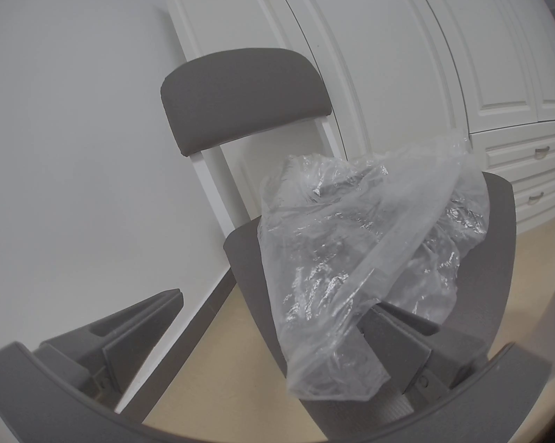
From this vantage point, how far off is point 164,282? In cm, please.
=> 54.2 centimetres.
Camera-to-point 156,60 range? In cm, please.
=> 47.4 centimetres.
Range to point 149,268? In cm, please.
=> 49.8 centimetres.
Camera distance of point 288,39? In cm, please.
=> 35.9 centimetres.
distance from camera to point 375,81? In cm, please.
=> 36.6 centimetres.
